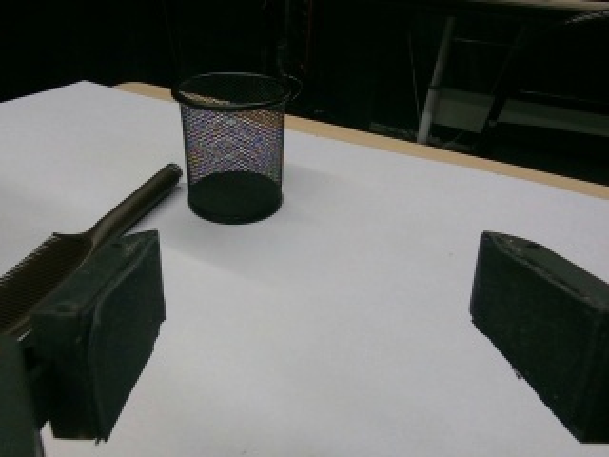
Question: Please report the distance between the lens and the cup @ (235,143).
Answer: approximately 0.29 meters

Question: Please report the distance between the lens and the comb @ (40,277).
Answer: approximately 0.25 meters

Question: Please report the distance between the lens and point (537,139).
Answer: approximately 1.12 meters

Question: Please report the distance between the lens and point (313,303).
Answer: approximately 0.26 meters

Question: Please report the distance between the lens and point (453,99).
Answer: approximately 1.60 meters

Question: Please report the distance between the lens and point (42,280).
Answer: approximately 0.25 meters

